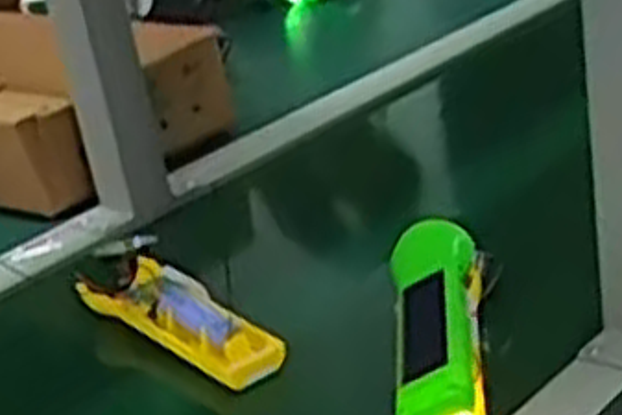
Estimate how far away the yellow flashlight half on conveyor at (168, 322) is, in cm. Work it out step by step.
Edge pixels: (83, 277), (262, 381)
True size ≈ 12.6 cm
Size in pixels = √((262 − 83)² + (381 − 277)²) = 207 px
Focal length ≈ 1290 px
Distance = focal length × true size ÷ size in pixels = 1290 × 12.6 ÷ 207 = 78.5 cm
